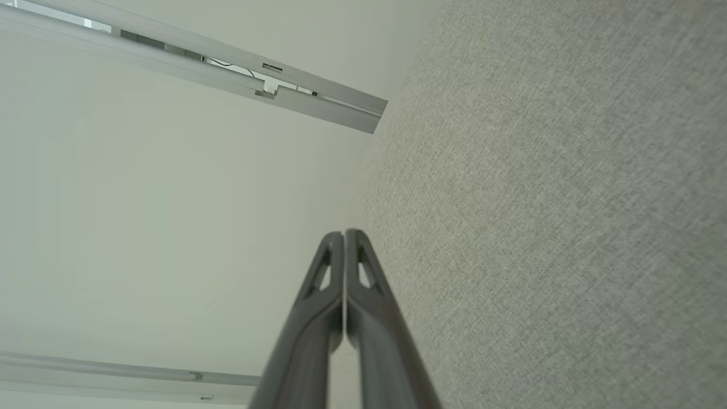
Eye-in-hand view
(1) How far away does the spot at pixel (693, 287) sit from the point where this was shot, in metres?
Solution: 0.123 m
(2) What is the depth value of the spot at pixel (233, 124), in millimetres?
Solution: 704 mm
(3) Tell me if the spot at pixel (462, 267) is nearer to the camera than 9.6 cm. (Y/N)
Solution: N
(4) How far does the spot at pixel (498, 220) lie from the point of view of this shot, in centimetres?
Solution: 20.2 cm
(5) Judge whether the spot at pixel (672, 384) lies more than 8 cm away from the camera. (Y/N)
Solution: Y
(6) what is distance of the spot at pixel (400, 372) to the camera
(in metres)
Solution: 0.062 m
